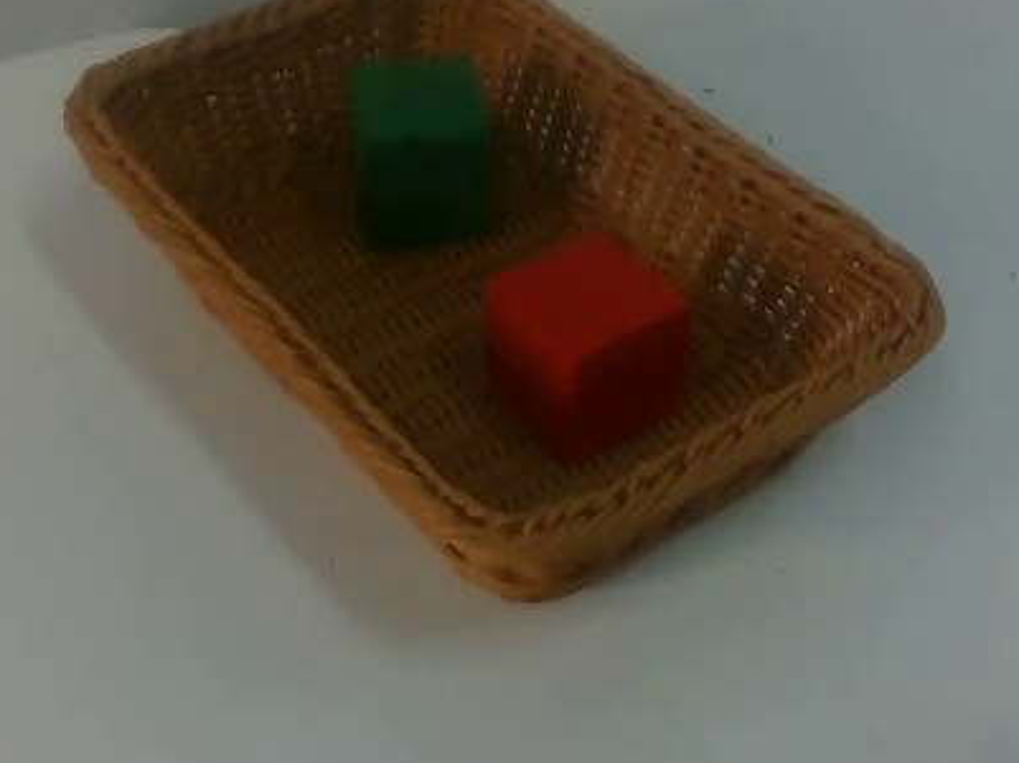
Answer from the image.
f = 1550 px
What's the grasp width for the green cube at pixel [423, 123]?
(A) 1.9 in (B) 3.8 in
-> A
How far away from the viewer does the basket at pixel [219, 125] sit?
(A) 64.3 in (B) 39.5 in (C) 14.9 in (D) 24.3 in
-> D
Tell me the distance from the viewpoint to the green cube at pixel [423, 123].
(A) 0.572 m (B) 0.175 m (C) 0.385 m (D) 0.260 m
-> A
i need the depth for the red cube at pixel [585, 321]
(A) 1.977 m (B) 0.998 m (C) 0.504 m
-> C
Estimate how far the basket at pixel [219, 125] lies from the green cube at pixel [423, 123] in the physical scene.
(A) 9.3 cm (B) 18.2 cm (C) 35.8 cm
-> A
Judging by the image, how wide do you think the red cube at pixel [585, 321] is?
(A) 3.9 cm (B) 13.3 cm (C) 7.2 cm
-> C
